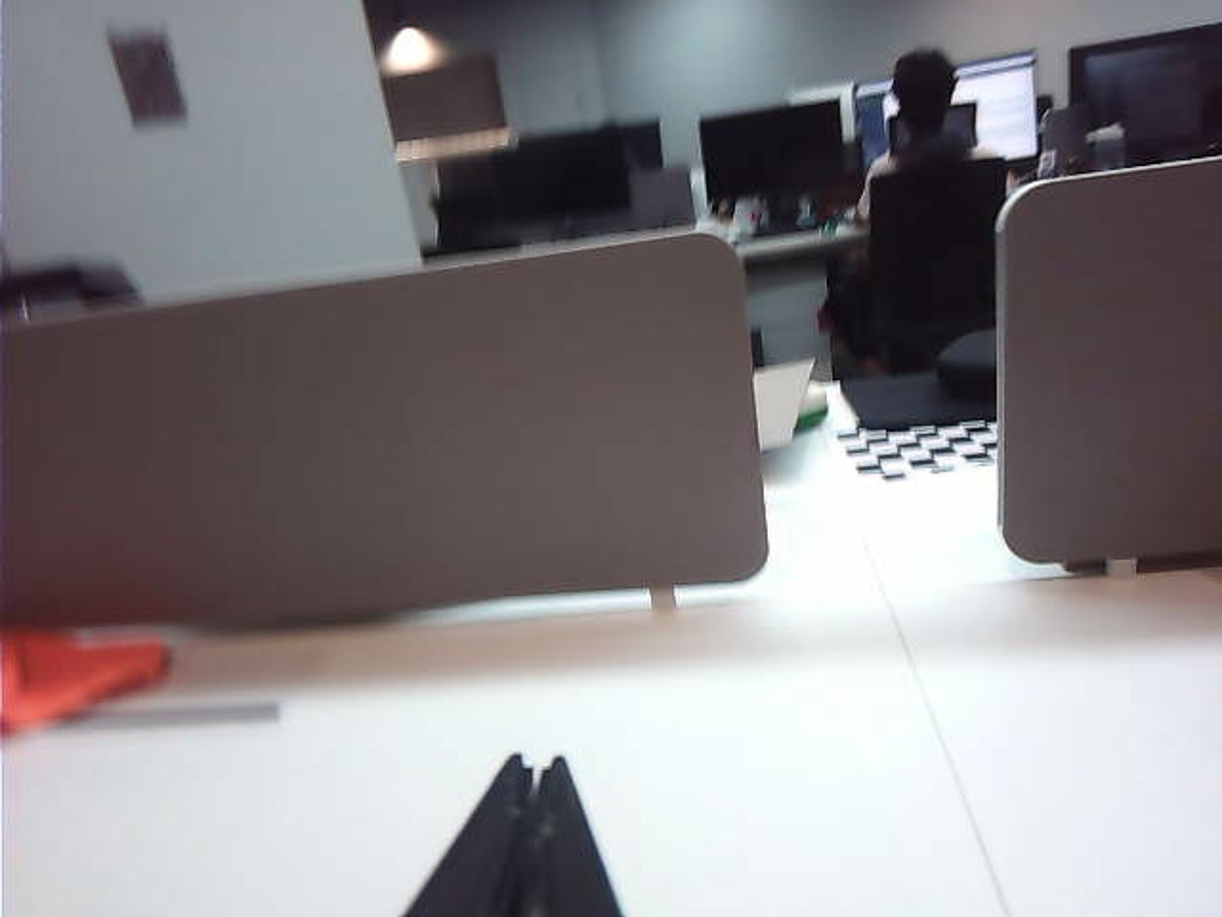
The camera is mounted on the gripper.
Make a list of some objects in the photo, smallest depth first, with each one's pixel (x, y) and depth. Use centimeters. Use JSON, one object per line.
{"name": "gray desk divider panel", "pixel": [1110, 285], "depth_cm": 66.7}
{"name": "gray desk divider panel", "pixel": [573, 419], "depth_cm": 73.8}
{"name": "orange cloth", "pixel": [46, 677], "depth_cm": 80.9}
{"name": "black and white checkerboard", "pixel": [938, 449], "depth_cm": 110.6}
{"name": "black office chair", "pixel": [932, 228], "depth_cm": 264.2}
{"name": "computer monitor", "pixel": [1165, 88], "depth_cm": 339.7}
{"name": "computer monitor", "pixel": [1003, 92], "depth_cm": 350.2}
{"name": "computer monitor", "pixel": [558, 176], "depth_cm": 351.9}
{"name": "computer monitor", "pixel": [468, 178], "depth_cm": 354.9}
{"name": "computer monitor", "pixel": [785, 149], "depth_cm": 374.5}

